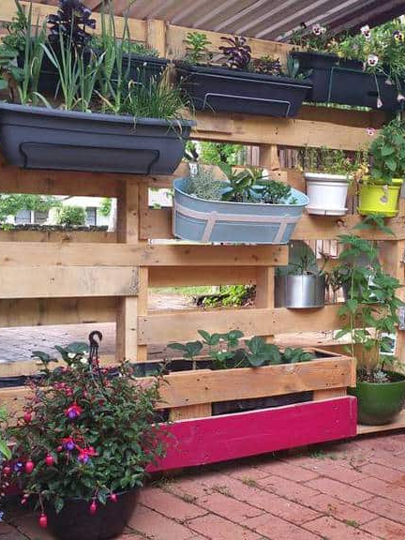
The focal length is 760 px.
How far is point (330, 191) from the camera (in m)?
4.15
